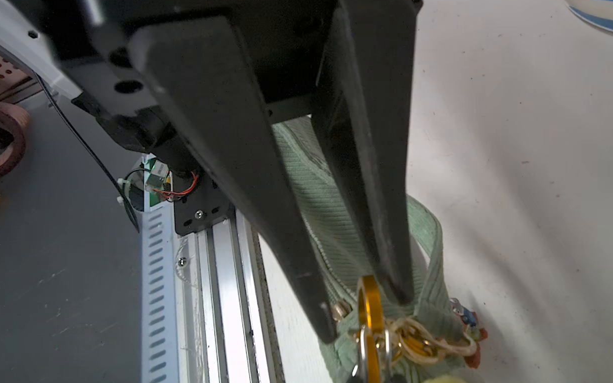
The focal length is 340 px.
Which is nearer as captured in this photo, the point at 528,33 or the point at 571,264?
the point at 571,264

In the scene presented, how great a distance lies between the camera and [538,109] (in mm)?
310

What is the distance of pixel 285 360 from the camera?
0.311m

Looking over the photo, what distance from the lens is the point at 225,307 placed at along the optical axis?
0.360 m

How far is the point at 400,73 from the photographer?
0.084m

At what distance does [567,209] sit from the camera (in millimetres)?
260

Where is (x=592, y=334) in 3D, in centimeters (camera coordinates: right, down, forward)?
(21.8, 10.3, 21.8)

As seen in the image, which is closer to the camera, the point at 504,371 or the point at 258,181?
the point at 258,181

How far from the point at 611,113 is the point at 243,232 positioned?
393 millimetres

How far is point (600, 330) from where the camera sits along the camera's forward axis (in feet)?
0.710

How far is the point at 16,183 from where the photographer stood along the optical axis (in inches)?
22.91

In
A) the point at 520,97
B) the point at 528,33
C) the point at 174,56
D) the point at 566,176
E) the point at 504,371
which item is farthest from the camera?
the point at 528,33

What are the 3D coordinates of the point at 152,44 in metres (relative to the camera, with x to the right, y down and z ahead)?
(-0.026, -0.024, 0.068)

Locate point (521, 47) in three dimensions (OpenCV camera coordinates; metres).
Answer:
(0.246, -0.155, 0.349)

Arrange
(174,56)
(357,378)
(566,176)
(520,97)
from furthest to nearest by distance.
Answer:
(520,97), (566,176), (357,378), (174,56)

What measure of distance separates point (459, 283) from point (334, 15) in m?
0.259

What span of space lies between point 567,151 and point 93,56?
353mm

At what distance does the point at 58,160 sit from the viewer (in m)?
0.569

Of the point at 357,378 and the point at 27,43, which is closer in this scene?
the point at 357,378

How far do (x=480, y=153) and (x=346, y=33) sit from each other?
0.956ft

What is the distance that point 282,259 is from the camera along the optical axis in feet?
0.309

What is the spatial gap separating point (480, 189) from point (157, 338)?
35.1 centimetres

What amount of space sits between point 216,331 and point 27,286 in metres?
0.273
